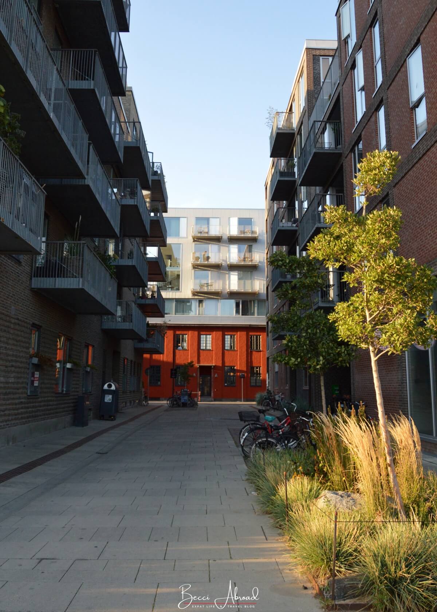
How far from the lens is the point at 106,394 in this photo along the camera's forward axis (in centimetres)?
2119

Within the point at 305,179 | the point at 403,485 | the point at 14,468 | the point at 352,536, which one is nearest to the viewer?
the point at 352,536

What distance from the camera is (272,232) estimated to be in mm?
31141

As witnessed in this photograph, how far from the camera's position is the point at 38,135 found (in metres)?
11.5

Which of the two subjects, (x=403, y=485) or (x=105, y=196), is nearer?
(x=403, y=485)

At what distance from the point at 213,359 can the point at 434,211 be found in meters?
39.5

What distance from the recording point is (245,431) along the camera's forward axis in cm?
1109

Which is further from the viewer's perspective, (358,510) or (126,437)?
(126,437)

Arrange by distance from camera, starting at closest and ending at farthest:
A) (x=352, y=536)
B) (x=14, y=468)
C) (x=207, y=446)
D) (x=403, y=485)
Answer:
(x=352, y=536) < (x=403, y=485) < (x=14, y=468) < (x=207, y=446)

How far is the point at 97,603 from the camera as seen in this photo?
3986mm

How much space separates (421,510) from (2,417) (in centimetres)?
939

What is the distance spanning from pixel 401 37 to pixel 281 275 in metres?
14.8

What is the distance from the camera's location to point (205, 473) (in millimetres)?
9836

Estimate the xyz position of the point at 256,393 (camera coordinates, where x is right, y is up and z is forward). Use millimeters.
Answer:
(3385, -7790, 47281)

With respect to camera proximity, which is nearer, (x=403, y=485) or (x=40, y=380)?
(x=403, y=485)

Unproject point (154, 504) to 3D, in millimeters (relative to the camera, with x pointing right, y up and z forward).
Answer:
(-880, -2716, 7281)

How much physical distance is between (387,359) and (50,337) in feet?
31.1

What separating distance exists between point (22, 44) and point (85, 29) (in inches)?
255

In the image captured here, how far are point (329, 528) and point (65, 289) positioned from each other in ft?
34.6

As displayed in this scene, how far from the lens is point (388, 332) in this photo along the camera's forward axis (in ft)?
19.6

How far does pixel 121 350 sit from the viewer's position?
28.0m

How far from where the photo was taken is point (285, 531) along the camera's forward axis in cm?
565

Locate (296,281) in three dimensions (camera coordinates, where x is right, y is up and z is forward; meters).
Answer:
(2.05, 0.65, 14.04)
